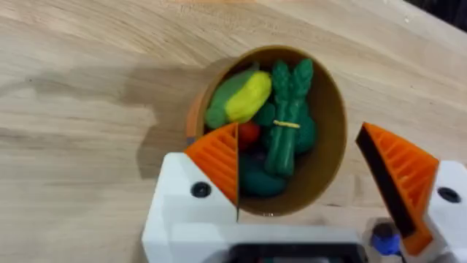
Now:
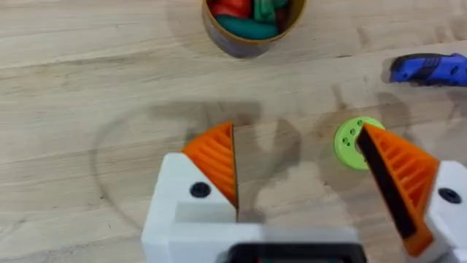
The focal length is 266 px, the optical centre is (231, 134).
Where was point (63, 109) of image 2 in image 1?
out of view
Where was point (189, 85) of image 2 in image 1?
[128, 211]
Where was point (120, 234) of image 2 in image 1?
out of view
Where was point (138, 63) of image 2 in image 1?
[47, 152]
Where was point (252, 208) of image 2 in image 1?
out of view
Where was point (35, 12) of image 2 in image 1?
out of view
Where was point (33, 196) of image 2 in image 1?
out of view
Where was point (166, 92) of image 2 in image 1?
[83, 216]
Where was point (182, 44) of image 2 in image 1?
[139, 138]
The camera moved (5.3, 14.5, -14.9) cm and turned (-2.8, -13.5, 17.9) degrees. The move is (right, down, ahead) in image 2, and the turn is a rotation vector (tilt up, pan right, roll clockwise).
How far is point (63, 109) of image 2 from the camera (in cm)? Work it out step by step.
Match in image 1: out of view, so can't triangulate
Estimated depth ≈ 37.1 cm
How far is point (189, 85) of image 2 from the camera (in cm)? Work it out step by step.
Match in image 1: (128, 211)
Lens distortion: small
Corrected for the turn = (128, 211) rotated by (2.8, 13.5, -17.9) degrees = (219, 211)
Parallax in y = 211 − 85 = 126 px
Pixels from centre = 211 − 134 = 77 px
Depth = (focal length × move down − pixels from centre × move ahead) ÷ parallax = (266 × 14.5 − 77 × (-14.9)) ÷ 126 = (3857 − (-1147.3)) ÷ 126 = 5004.3 ÷ 126 = 39.7 cm
